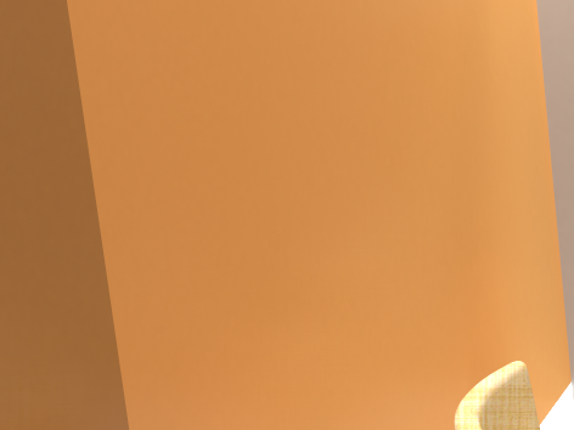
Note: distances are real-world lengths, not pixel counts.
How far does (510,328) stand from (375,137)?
163 cm

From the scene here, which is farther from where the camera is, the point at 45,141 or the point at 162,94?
the point at 162,94

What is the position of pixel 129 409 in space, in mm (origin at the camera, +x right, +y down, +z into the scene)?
(-289, 358, 1970)

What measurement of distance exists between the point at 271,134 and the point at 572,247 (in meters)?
3.34

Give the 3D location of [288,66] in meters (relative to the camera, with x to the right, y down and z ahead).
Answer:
(0.01, -0.37, 2.73)

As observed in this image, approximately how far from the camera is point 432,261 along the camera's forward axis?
12.0 ft

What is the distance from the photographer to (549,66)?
217 inches

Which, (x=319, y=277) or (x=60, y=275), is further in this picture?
(x=319, y=277)

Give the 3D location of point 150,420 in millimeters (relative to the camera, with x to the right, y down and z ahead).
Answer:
(-259, 390, 2029)

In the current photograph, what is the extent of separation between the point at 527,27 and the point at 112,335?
3811 millimetres

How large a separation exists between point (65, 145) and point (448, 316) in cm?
217

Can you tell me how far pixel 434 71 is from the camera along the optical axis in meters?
3.84

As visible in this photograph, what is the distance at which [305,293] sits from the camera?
2.71 metres

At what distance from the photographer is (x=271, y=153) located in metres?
2.60

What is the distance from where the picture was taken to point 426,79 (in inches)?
147

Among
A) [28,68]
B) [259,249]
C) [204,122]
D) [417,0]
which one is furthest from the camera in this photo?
[417,0]

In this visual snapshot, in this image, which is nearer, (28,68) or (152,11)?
(28,68)

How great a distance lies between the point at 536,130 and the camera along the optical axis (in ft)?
17.4

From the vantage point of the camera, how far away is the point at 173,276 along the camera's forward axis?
84.6 inches

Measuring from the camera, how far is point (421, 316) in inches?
138

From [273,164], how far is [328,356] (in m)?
0.55

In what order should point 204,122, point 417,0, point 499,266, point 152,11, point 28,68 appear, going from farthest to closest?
point 499,266, point 417,0, point 204,122, point 152,11, point 28,68

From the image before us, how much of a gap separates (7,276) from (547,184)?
4143 millimetres
